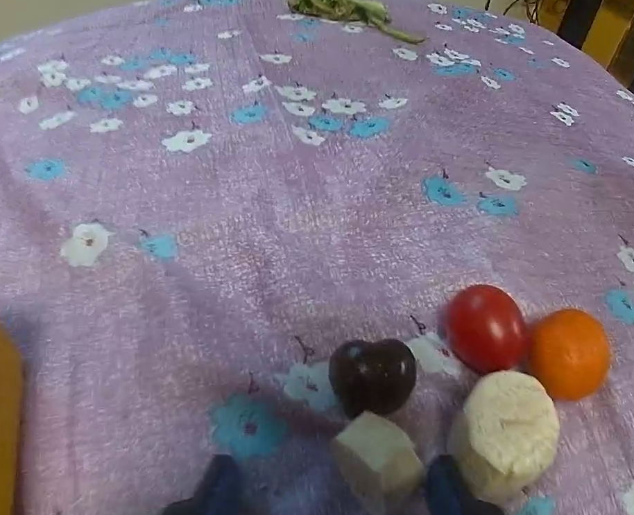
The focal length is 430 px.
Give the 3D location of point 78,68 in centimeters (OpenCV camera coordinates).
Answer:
(-19.3, -16.9, 29.1)

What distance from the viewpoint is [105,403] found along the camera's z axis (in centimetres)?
12.5

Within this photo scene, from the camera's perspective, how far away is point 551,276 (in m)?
0.18

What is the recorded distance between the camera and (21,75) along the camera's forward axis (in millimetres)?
281

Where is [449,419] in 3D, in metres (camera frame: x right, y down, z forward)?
(0.045, 0.054, 0.132)

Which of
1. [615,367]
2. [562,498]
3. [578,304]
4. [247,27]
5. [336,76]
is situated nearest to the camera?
[562,498]

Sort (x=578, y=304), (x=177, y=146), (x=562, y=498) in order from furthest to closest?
(x=177, y=146) > (x=578, y=304) > (x=562, y=498)

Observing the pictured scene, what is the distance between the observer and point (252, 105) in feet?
0.83

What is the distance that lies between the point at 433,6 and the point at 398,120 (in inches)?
14.00

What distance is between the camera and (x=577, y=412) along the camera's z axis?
5.42 inches

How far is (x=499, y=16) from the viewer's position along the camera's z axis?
1.734 ft

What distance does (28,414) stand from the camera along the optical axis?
0.391 ft

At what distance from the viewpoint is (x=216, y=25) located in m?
0.36

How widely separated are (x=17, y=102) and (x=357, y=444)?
1.109ft

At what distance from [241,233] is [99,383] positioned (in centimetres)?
8.3

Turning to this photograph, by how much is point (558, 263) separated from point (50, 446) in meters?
0.23

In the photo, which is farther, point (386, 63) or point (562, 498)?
point (386, 63)

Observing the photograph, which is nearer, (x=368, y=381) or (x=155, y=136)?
(x=368, y=381)

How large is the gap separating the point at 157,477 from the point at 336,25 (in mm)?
404

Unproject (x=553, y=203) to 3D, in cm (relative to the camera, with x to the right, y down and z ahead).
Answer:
(13.8, -3.8, 22.4)

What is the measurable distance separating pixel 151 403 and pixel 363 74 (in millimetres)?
270

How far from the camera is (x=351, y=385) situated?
12.2 centimetres

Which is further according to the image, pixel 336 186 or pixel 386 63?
pixel 386 63
